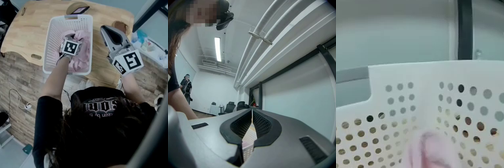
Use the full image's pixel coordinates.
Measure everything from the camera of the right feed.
From where the picture was taken, the spot at pixel column 337, row 88 is about 810mm away.
Of the two, the spot at pixel column 402, row 21 and the spot at pixel column 492, row 50, the one nearest the camera is the spot at pixel column 402, row 21.
For the spot at pixel column 353, row 99 versus the spot at pixel column 486, row 44, closer to the camera is the spot at pixel column 353, row 99.
The spot at pixel column 448, row 59 sits 1025mm from the camera.
The distance from the camera to the spot at pixel column 386, row 26 is 874mm.
The distance from the spot at pixel column 492, row 50 to the spot at pixel column 386, row 26 is 945mm.
